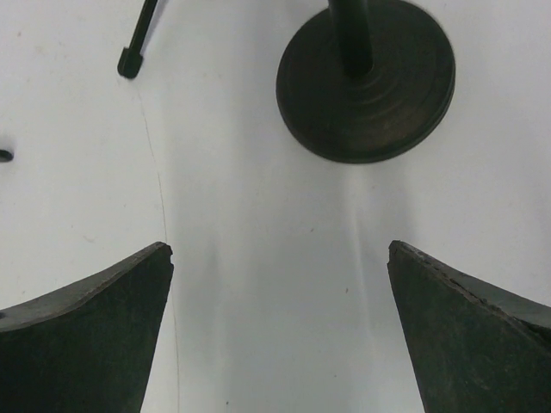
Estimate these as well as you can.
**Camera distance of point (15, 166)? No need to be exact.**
approx. 12in

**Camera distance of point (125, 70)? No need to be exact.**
approx. 11in

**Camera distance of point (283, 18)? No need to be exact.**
approx. 10in

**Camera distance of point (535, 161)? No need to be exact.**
approx. 8in

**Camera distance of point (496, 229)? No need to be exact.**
approx. 8in

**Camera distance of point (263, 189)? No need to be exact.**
approx. 10in

